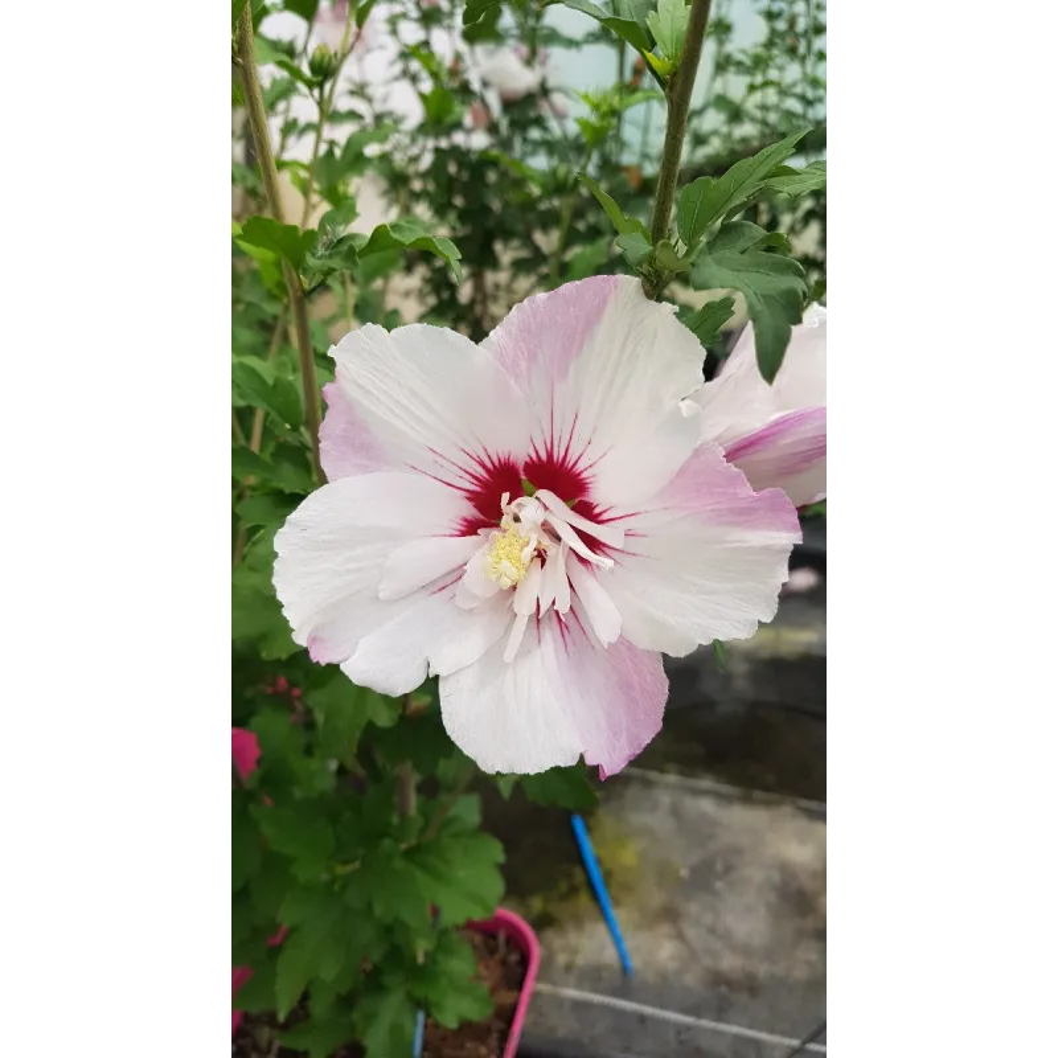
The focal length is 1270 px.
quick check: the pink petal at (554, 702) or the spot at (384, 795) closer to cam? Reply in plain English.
The pink petal at (554, 702) is closer to the camera.
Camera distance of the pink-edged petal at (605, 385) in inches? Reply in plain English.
It's about 10.3 inches away.
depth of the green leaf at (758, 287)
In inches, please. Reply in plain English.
That's 9.8 inches.
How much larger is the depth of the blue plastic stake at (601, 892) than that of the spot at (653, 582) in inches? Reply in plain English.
The blue plastic stake at (601, 892) is 17.5 inches farther back.
